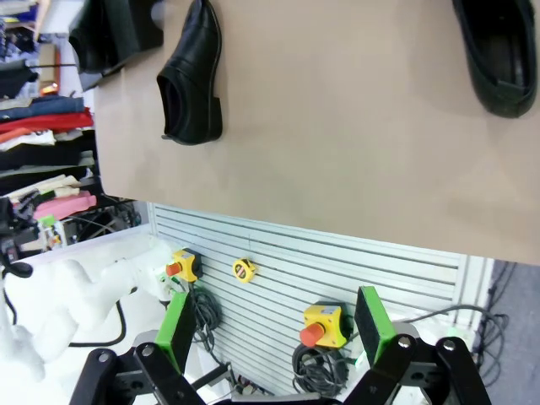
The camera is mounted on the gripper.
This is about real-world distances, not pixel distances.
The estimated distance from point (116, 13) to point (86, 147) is 131.4 cm.
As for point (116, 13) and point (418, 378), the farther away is point (116, 13).
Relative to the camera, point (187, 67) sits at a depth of 43.9 cm.
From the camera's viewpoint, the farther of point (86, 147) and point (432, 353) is point (86, 147).
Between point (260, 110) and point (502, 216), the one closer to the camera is point (502, 216).
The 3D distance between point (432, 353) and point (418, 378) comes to 1.0 cm.
